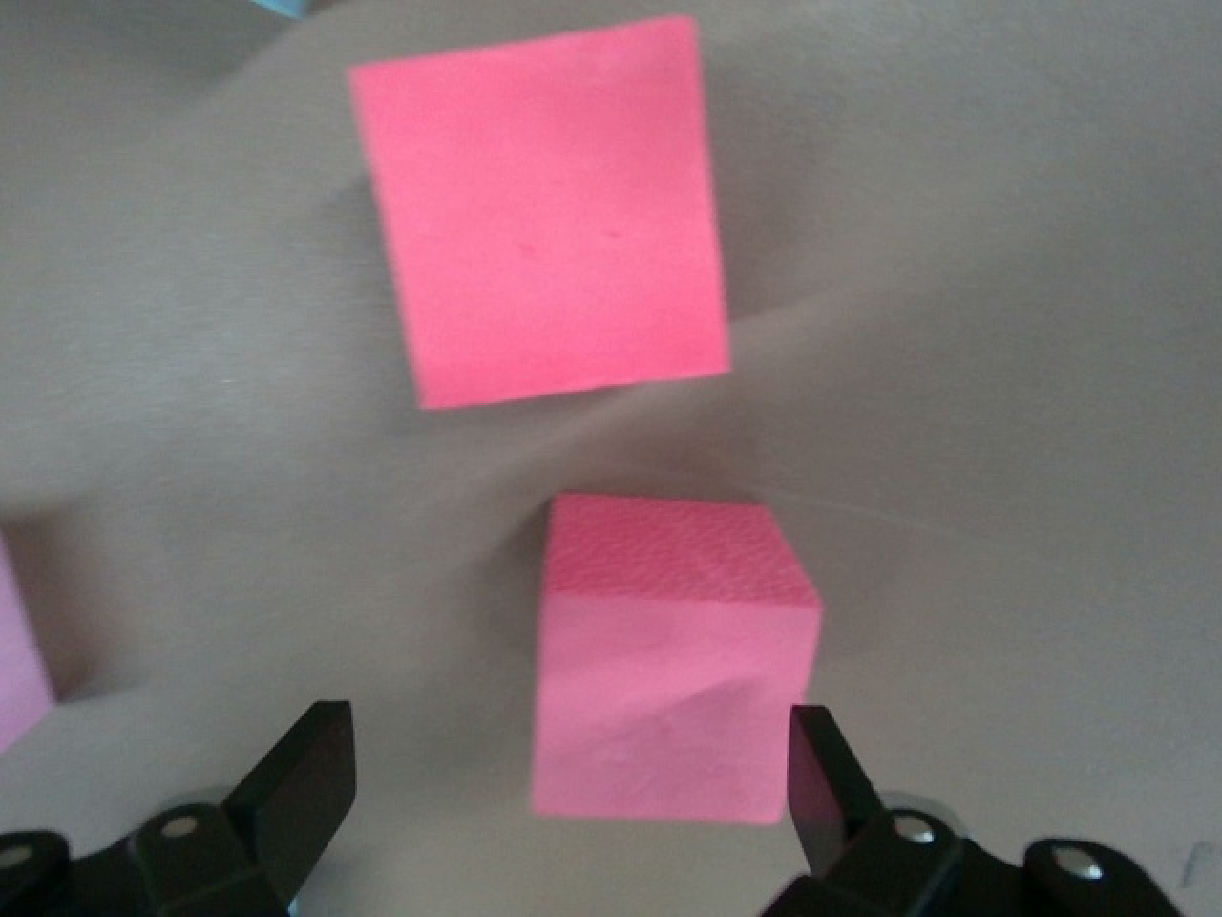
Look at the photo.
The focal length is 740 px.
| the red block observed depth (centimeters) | 16.1 |
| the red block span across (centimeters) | 5.9 |
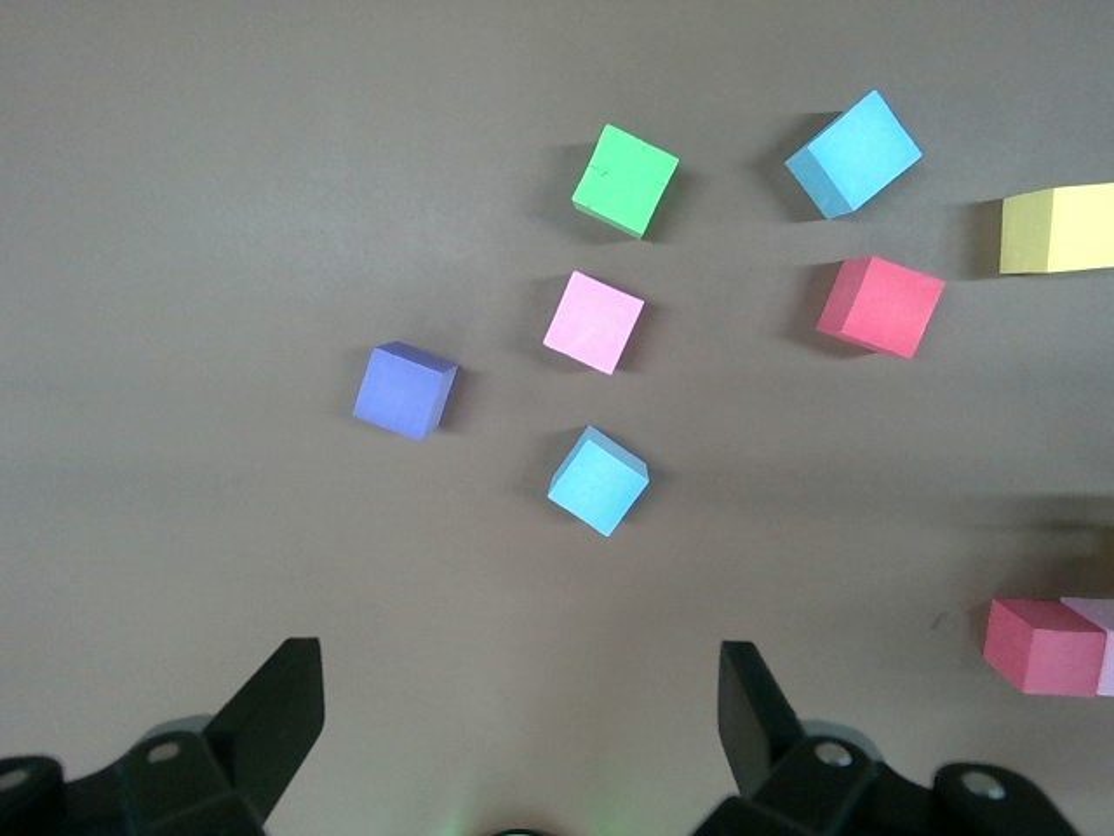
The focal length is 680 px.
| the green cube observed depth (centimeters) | 49.8 |
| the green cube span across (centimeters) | 6.1 |
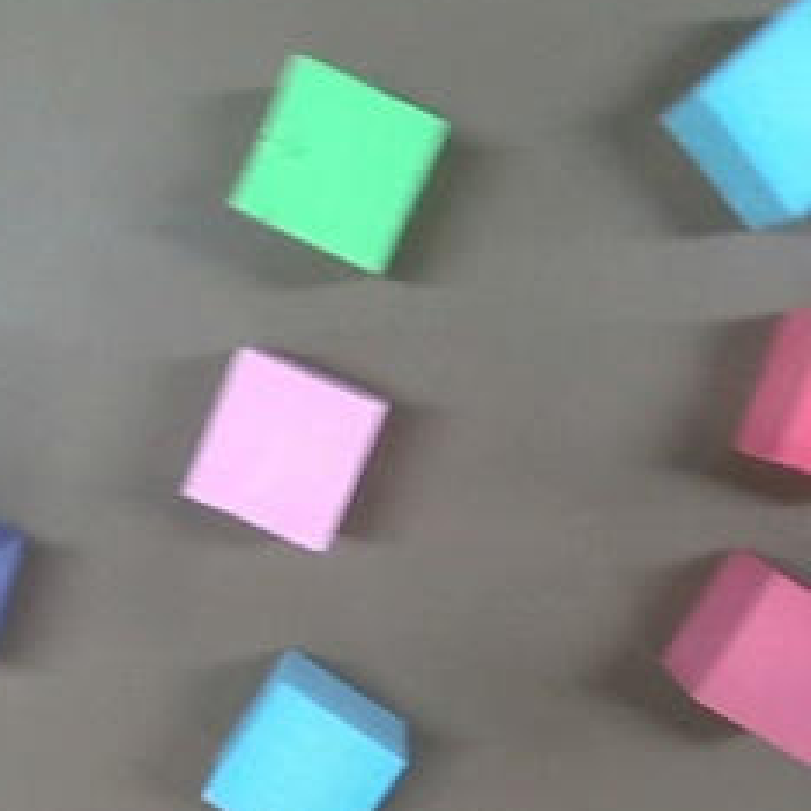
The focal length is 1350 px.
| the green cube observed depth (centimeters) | 49.6 |
